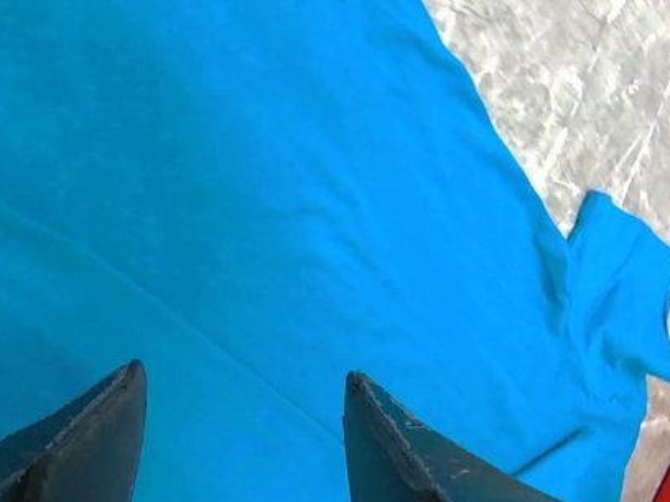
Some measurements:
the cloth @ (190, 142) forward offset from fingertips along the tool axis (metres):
0.144
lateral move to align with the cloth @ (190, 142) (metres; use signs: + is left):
0.029
